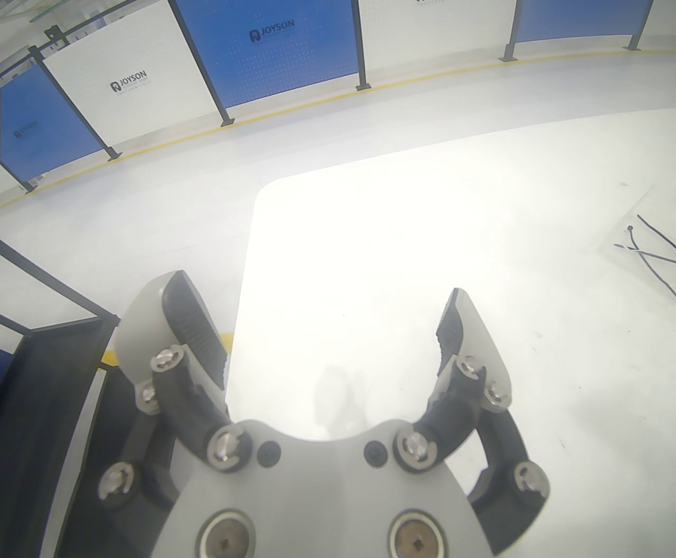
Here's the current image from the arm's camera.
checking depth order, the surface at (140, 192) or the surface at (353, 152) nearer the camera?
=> The surface at (353, 152).
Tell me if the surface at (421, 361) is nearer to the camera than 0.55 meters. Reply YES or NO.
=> YES.
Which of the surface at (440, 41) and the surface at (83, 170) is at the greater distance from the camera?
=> The surface at (83, 170).
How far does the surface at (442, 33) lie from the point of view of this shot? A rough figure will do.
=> 2.2 meters.
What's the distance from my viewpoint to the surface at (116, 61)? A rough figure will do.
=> 2.1 meters.
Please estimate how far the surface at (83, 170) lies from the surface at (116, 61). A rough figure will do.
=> 1.4 meters.
